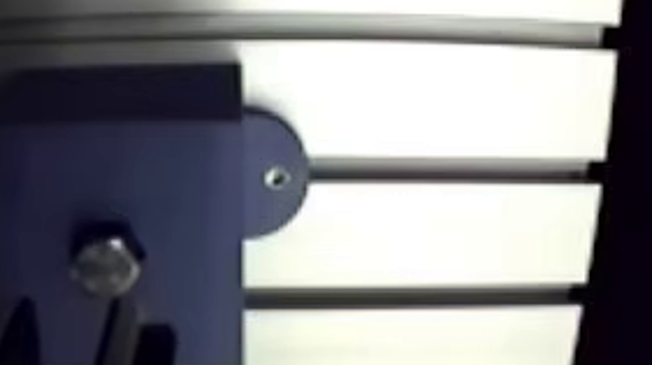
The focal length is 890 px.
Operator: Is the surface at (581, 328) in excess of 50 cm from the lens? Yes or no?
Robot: no
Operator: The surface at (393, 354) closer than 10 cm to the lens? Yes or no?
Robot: no
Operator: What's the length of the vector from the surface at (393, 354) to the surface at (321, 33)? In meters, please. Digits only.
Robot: 0.125
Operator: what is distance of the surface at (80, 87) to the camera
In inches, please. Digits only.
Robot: 9.9
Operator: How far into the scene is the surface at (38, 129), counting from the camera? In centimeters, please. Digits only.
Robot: 22.4
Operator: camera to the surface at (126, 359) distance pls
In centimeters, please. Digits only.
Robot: 14.8
